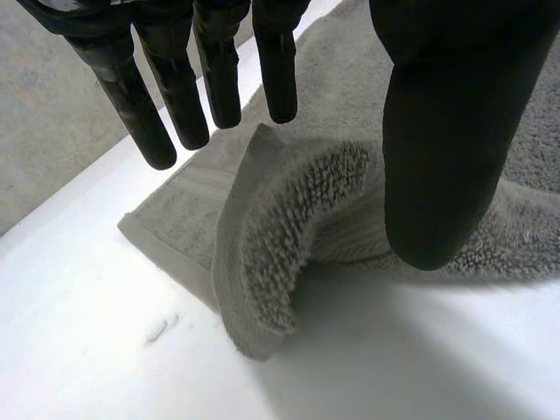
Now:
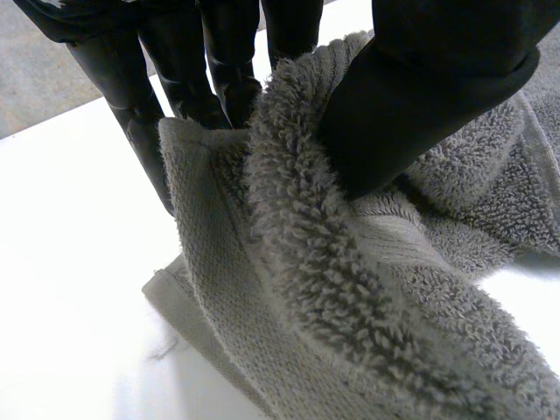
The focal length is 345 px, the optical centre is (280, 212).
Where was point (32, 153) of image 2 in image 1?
[37, 231]
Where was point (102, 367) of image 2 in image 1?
[112, 362]
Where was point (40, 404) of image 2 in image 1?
[68, 404]
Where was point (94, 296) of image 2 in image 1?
[99, 315]
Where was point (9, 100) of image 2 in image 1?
[8, 193]
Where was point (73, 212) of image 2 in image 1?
[75, 262]
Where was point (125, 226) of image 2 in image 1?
[117, 256]
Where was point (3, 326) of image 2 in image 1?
[32, 363]
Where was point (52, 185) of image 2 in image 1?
[55, 248]
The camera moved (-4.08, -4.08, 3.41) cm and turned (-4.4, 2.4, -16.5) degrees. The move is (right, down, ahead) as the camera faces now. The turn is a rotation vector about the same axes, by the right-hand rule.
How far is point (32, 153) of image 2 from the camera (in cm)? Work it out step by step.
Same point in image 1: (37, 231)
Lens distortion: small
Corrected for the turn = (37, 231) rotated by (4.4, -2.4, 16.5) degrees = (22, 130)
Disparity in y = 130 - 153 = -23 px
Pixels from centre = 130 - 212 = -82 px
Depth = (focal length * move down - pixels from centre * move ahead) / disparity = (345 * (-4.08) - (-82) * 3.41) / (-23) = (-1407.6 - (-279.62)) / (-23) = -1127.98 / (-23) = 49.0 cm
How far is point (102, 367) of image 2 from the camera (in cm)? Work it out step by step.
Same point in image 1: (112, 362)
Lens distortion: small
Corrected for the turn = (112, 362) rotated by (4.4, -2.4, 16.5) degrees = (66, 280)
Disparity in y = 280 - 367 = -87 px
Pixels from centre = 280 - 212 = 68 px
Depth = (focal length * move down - pixels from centre * move ahead) / disparity = (345 * (-4.08) - 68 * 3.41) / (-87) = (-1407.6 - 231.88) / (-87) = -1639.48 / (-87) = 18.8 cm
